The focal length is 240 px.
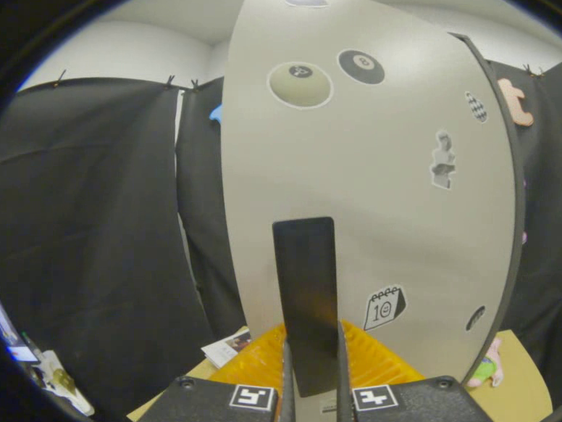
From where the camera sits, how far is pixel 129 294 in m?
0.838

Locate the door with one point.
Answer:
(365, 208)

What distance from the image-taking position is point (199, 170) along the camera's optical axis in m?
1.064

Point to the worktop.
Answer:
[524,390]

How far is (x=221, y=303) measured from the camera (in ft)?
3.342

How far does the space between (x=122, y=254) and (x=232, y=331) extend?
26.38 inches

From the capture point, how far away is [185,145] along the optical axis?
109.9 cm

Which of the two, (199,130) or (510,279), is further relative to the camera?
(199,130)

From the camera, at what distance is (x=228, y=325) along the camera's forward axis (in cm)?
101.7

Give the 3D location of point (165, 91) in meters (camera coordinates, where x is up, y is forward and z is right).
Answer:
(0.755, 1.021, -0.648)

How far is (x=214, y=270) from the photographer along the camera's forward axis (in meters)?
1.019

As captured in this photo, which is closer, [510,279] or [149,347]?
[510,279]

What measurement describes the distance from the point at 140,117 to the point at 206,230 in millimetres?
746

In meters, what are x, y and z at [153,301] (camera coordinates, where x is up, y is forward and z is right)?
(-0.441, 0.895, -0.597)

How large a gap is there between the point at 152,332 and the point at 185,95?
1.413 m

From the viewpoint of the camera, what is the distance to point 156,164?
99.8 centimetres

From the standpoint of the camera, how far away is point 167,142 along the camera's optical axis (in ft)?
3.408

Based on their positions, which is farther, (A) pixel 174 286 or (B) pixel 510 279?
(A) pixel 174 286

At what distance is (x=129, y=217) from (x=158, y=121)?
0.547 m
